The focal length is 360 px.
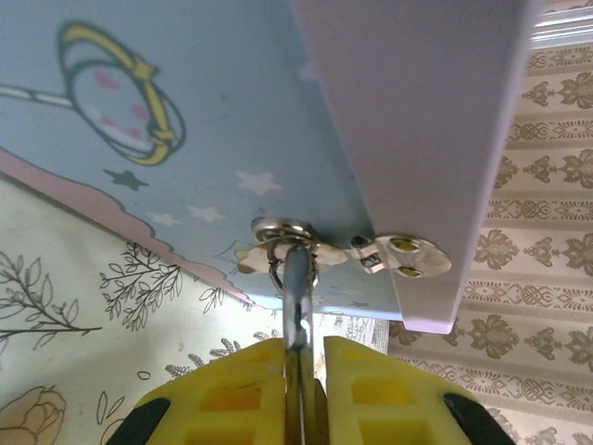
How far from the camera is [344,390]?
6.6cm

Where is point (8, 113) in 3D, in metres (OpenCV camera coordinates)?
(-0.041, -0.015, 0.051)

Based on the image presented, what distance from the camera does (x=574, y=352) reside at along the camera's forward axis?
1.749 feet

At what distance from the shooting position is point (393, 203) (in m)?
0.06

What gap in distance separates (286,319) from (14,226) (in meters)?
0.06

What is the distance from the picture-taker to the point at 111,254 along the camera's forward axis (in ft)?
0.29

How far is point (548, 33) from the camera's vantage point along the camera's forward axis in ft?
2.09

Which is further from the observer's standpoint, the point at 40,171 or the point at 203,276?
the point at 203,276

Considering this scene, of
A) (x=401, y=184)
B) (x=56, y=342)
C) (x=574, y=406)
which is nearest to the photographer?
(x=401, y=184)

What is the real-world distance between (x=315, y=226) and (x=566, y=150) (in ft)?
2.31

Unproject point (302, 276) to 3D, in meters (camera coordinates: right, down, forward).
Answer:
(0.001, 0.010, 0.070)

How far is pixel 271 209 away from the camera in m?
0.07

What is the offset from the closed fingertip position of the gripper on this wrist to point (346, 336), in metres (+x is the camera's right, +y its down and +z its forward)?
(0.040, 0.065, 0.223)

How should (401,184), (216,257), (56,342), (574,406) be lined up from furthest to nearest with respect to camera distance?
(574,406)
(216,257)
(56,342)
(401,184)

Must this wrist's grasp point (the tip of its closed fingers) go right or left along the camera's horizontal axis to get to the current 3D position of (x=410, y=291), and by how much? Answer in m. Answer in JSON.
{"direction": "right", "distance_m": 0.027}

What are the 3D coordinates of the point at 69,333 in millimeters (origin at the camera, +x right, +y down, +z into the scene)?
(-51, 24, 78)

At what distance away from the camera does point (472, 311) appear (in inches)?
23.31

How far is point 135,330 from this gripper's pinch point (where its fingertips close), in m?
0.05

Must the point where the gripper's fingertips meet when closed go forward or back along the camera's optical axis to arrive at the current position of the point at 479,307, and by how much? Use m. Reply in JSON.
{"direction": "forward", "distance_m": 0.496}

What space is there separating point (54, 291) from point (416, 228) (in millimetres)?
74

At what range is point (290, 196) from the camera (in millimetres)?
62

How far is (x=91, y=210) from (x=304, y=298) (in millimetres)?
50

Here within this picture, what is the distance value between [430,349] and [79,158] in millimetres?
637

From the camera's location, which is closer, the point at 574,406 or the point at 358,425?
the point at 358,425

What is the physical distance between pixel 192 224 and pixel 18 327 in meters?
0.04

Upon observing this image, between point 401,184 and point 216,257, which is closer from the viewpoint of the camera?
point 401,184

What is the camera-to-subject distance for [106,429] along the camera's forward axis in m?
0.09
